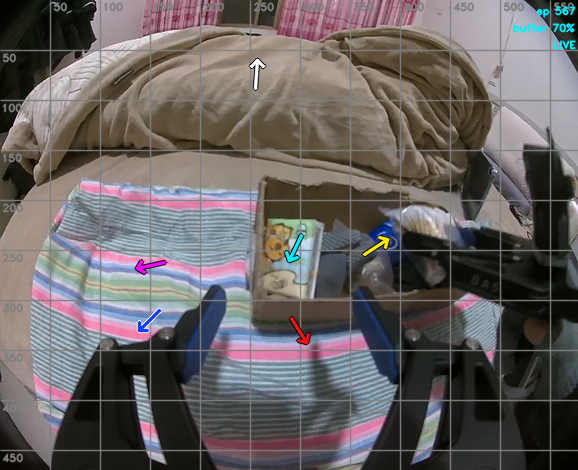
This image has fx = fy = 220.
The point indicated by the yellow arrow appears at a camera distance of 23.6 cm.
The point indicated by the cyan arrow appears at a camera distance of 17.2 cm.
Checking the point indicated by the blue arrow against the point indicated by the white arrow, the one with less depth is the point indicated by the blue arrow.
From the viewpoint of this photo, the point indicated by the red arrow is 17.8 cm away.
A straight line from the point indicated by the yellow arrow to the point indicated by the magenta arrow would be 27.5 cm long.
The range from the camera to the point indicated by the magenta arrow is 19.1 cm.
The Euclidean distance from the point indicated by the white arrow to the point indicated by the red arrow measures 51.1 cm.
